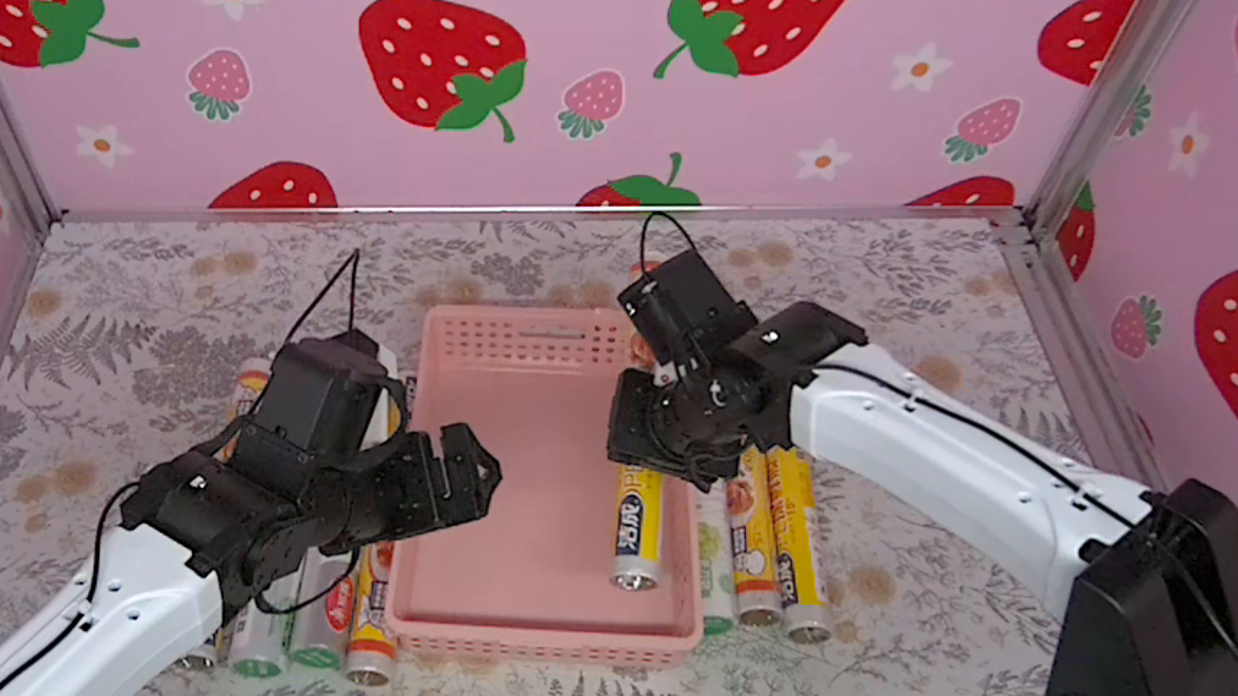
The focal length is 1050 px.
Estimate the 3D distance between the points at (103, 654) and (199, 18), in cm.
75.6
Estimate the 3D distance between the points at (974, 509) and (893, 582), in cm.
46.0
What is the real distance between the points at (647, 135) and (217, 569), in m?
0.812
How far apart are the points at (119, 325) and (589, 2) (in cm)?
60.3
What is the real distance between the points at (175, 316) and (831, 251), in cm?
74.1
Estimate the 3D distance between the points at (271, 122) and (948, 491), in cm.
85.2
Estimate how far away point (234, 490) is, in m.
0.564
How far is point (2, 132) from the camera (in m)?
1.142
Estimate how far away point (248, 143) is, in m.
1.190
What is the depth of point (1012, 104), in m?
1.166
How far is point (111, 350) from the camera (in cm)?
111.6
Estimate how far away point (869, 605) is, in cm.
93.5
